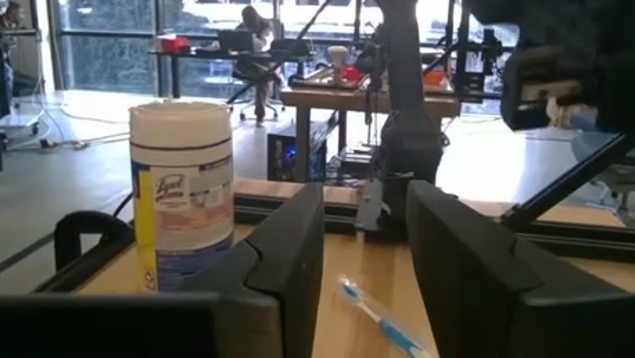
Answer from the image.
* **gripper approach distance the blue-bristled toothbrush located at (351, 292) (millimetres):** 311
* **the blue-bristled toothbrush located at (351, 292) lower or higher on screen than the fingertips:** lower
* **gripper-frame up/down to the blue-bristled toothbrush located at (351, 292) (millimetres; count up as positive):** -305
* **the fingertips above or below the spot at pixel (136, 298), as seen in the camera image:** above
